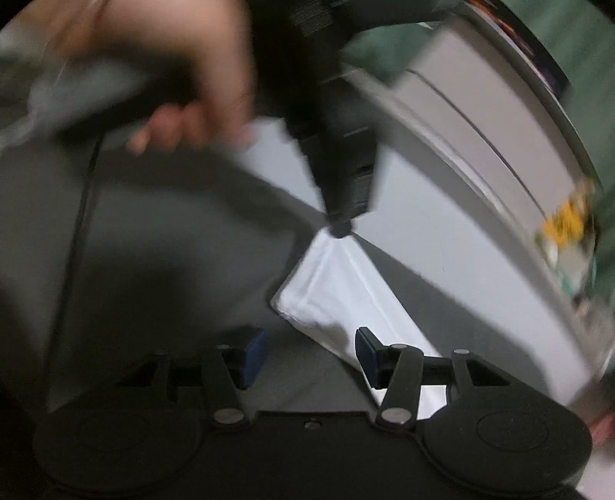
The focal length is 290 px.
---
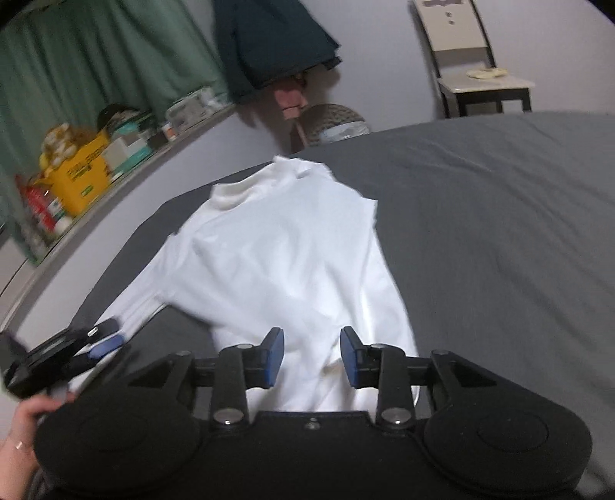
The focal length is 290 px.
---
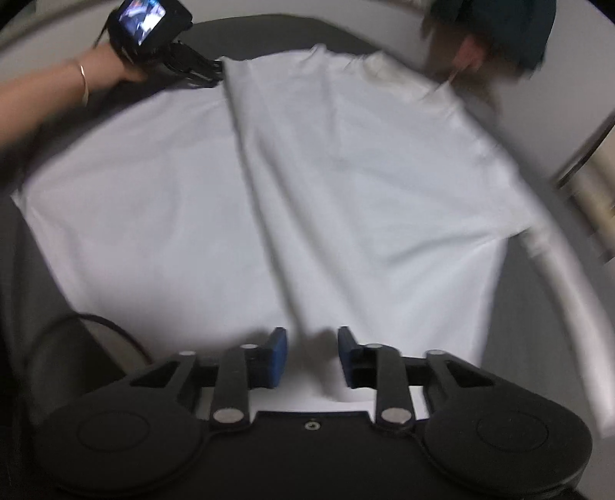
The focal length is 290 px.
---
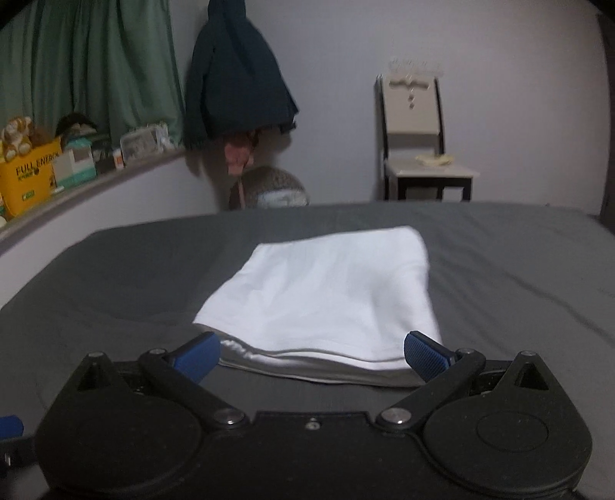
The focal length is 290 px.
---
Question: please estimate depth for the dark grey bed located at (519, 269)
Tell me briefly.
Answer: It's about 33.5 centimetres away.

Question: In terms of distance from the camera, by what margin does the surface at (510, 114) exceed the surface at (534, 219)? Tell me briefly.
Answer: Around 87.3 centimetres, I think.

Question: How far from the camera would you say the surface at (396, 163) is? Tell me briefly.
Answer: Roughly 139.2 centimetres from the viewpoint.

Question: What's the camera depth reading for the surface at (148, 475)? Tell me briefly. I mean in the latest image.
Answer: Looks like 3.2 centimetres.

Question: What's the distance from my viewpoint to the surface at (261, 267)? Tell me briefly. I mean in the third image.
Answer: About 20.3 centimetres from the camera.

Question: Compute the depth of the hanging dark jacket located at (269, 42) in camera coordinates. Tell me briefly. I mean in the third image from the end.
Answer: Roughly 104.4 centimetres.

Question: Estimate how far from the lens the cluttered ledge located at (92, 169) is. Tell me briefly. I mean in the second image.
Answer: Looks like 94.1 centimetres.

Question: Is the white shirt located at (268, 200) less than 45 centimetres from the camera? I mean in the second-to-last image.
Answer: yes

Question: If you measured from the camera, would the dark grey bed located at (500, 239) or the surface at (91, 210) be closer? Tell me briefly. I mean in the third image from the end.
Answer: Closer: the dark grey bed located at (500, 239)

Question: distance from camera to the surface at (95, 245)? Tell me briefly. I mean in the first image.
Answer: 15.1 centimetres.

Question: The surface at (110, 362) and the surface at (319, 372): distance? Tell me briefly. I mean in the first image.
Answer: I get 13.9 centimetres.

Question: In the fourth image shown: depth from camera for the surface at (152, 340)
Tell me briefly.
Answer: Around 28.1 centimetres.

